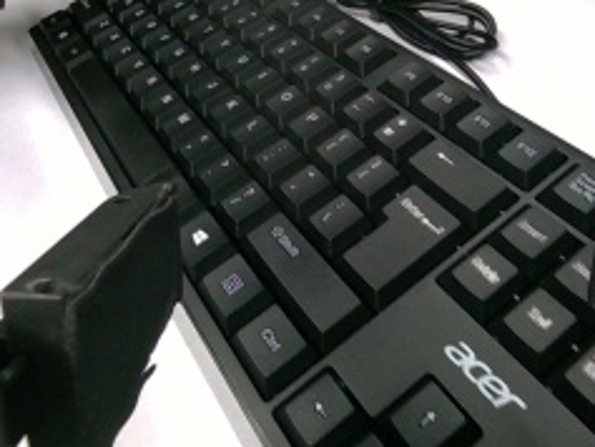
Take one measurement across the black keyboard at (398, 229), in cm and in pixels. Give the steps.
Actual size ≈ 12.5 cm
Opposite edges: (206, 339), (557, 139)
Apparent size = √((557 - 206)² + (339 - 139)²) = 404 px
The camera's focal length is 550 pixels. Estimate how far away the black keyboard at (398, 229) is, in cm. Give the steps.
Distance from the camera = focal length × actual size / apparent size = 550 × 12.5 / 404 = 17.0 cm
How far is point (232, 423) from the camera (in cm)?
15.4
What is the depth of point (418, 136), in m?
0.19
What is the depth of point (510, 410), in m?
0.13
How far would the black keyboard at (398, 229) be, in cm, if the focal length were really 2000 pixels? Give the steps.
Distance from the camera = focal length × actual size / apparent size = 2000 × 12.5 / 404 = 61.9 cm
